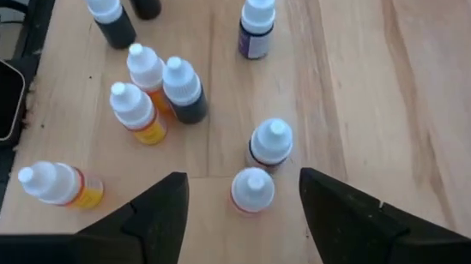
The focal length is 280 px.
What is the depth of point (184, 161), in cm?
15.2
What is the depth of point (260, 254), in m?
0.134
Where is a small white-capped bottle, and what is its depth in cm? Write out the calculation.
Pixel: (271, 141)
Endpoints: (251, 138), (290, 151)
Size in the image = √((290 − 251)² + (151 − 138)²) = 41 px
Actual size ≈ 1.7 cm
Distance from the camera = focal length × actual size ÷ size in the image = 280 × 1.7 ÷ 41 = 11.6 cm
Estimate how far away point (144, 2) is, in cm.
17.4
